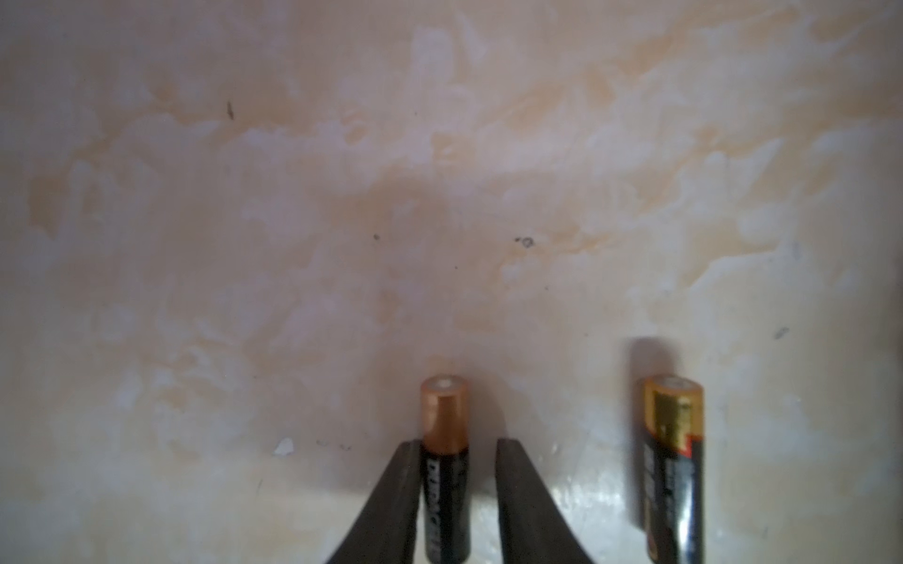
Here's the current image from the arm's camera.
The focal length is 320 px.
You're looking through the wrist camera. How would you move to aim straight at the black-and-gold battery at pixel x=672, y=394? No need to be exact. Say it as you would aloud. six centimetres to the right and three centimetres up
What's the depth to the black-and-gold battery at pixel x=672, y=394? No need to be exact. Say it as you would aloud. eight centimetres
